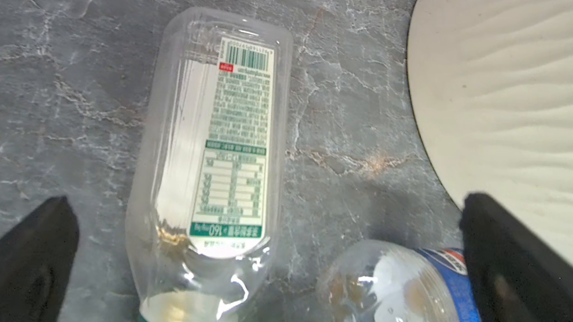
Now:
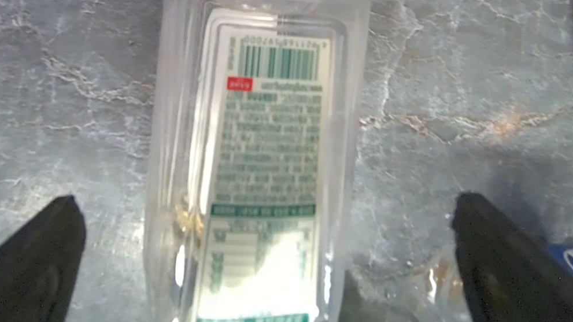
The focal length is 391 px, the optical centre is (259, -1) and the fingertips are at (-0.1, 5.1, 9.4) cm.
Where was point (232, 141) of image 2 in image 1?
[220, 100]
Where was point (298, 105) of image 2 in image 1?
[257, 84]
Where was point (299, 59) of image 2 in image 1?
[258, 58]
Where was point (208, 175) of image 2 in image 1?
[204, 121]
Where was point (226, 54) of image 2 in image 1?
[219, 48]
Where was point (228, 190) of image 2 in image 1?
[216, 131]
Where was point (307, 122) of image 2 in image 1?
[262, 95]
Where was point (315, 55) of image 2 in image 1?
[267, 57]
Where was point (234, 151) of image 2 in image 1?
[221, 107]
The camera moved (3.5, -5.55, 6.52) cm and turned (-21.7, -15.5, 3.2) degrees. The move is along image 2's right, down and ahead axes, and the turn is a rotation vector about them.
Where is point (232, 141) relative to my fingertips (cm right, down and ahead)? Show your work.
In image 1: (220, 100)
Lens distortion: small
Without the rotation = (220, 100) rotated by (21.7, 15.5, -3.2) degrees = (329, -52)
Shift in y = -52 - 141 = -193 px
Pixels from centre = -52 - (-1) = -51 px
Depth = (focal length * move down - pixels from centre * move ahead) / shift = (391 * (-5.55) - (-51) * 6.52) / (-193) = (-2170.05 - (-332.52)) / (-193) = -1837.53 / (-193) = 9.5 cm
Right of the camera: about -0.7 cm
Down from the camera: about 3.2 cm
Offset = (right, down, depth) - fingertips = (-0.7, 3.2, 9.5) - (-0.1, 5.1, 9.4) = (-0.6, -1.9, 0.1) cm
If I closed now, would that point be between the fingertips? maybe
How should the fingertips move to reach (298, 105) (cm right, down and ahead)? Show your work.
In image 1: (257, 84)
Lens distortion: small
Without the rotation = (257, 84) rotated by (21.7, 15.5, -3.2) degrees = (367, -70)
Shift in y = -70 - 105 = -175 px
Pixels from centre = -70 - (-1) = -69 px
Depth = (focal length * move down - pixels from centre * move ahead) / shift = (391 * (-5.55) - (-69) * 6.52) / (-175) = (-2170.05 - (-449.88)) / (-175) = -1720.17 / (-175) = 9.8 cm
Right of the camera: about 1.0 cm
Down from the camera: about 2.5 cm
Offset = (right, down, depth) - fingertips = (1.0, 2.5, 9.8) - (-0.1, 5.1, 9.4) = (1.1, -2.6, 0.4) cm
If I closed now, would that point be between the fingertips? no
